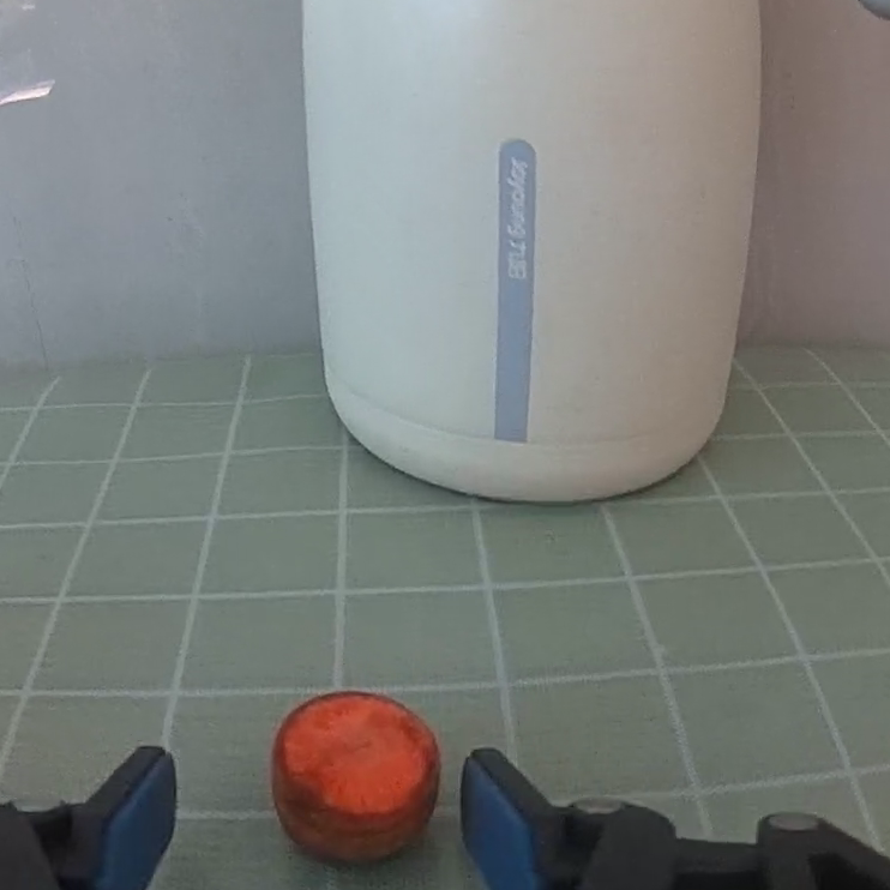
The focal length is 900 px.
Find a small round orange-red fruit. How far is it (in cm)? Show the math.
Pixel: (353, 762)
Endpoints: (271, 777), (438, 777)
Span in the image = 438 - 271 = 167 px
Actual span ~ 2.8 cm
Distance = focal length * actual span / span in the image = 900 * 2.8 / 167 = 15.1 cm
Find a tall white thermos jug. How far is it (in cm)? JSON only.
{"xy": [533, 59], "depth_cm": 17.2}
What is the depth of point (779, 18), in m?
0.25
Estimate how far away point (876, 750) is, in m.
0.16
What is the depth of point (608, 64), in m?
0.17
